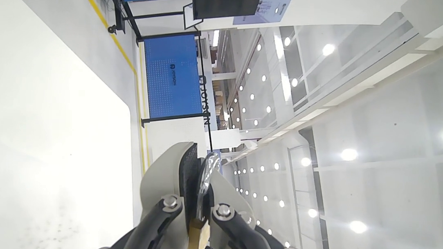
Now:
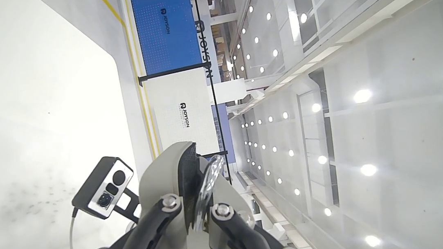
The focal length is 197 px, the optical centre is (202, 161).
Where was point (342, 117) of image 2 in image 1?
[331, 173]
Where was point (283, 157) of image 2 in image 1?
[273, 207]
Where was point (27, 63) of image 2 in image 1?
[62, 112]
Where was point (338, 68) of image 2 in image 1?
[325, 128]
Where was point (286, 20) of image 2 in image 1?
[279, 83]
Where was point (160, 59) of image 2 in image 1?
[164, 105]
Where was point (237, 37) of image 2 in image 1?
[234, 93]
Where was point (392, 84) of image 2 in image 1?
[376, 146]
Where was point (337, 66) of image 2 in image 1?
[325, 126]
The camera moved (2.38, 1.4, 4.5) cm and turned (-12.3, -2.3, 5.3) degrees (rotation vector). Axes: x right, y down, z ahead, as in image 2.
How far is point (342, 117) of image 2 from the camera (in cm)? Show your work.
Match in image 1: (331, 173)
Lens distortion: too large to triangulate
Depth by eye ≈ 408.9 cm
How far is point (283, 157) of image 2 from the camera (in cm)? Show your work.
Match in image 1: (273, 207)
Lens distortion: small
Without the rotation = (273, 207) rotated by (12.3, 2.3, -5.3) degrees = (282, 157)
Disparity in x = 282 - 283 = -1 px, too small to triangulate
Depth by eye ≈ 632.2 cm
